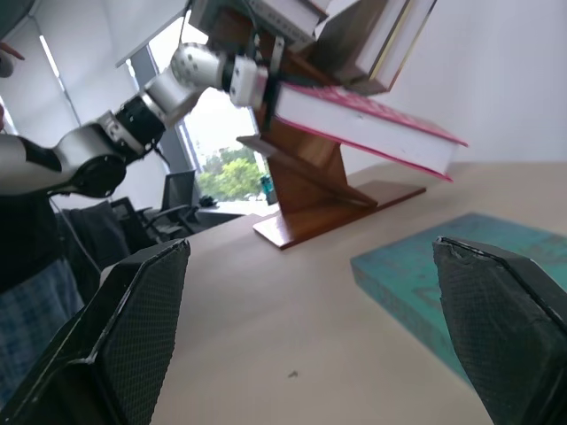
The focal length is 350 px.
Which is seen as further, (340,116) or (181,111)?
(181,111)

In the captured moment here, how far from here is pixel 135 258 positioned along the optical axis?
0.081m

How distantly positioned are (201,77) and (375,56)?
0.771 ft

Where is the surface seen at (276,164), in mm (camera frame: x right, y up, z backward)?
(-4, 93, -671)

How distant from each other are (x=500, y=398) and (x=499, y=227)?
32.5 cm

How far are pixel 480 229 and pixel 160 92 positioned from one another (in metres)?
0.403

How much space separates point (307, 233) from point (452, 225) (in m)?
0.225

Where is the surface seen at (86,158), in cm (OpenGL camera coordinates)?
(-24.1, 6.8, -43.6)

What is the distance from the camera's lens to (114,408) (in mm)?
61

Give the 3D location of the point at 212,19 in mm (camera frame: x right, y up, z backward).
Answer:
(-92, 266, -477)

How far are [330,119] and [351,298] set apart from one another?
6.88 inches

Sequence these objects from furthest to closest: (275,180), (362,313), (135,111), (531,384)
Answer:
(275,180)
(135,111)
(362,313)
(531,384)

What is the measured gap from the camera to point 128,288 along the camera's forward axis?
0.069 m

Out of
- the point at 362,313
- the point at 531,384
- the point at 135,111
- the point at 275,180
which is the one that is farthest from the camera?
the point at 275,180

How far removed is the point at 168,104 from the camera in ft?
1.470

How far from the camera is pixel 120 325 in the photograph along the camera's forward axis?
2.46 inches

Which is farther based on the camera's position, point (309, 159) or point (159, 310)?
point (309, 159)

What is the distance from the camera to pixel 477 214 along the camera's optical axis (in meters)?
0.386

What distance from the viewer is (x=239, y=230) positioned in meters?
0.706

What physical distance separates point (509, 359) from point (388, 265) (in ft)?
0.885

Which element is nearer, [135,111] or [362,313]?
[362,313]

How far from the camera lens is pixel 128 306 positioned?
0.215 ft

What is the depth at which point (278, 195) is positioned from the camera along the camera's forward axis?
681 mm
